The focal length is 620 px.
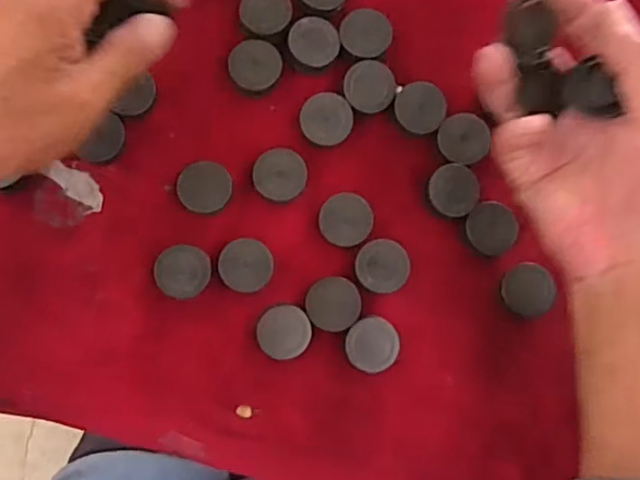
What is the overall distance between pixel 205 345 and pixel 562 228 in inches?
8.36

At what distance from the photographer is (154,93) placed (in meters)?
0.381

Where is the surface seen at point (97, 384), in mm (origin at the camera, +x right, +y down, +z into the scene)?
(-134, 87, 369)

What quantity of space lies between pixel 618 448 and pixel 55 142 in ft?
0.971

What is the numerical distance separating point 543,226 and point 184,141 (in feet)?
0.716

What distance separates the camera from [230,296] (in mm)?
379

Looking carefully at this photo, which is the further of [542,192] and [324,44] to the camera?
[324,44]

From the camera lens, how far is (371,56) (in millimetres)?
394

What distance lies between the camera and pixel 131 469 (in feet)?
1.511

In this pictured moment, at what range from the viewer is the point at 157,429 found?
37.2 cm

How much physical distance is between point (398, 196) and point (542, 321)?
11.8cm

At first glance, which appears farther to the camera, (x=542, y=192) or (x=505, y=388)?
(x=505, y=388)

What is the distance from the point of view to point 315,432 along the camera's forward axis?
387 millimetres

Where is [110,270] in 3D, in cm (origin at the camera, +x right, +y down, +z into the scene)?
(-12.9, 1.8, 37.8)

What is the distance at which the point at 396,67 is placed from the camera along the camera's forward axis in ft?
1.301

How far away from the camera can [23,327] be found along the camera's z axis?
373 mm

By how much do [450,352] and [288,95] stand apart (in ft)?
0.635

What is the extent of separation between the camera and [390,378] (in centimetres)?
39.5

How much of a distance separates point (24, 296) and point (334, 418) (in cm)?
20.6

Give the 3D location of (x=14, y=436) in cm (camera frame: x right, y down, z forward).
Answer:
(-52.4, 33.8, 104.9)

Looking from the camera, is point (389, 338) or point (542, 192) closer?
point (542, 192)
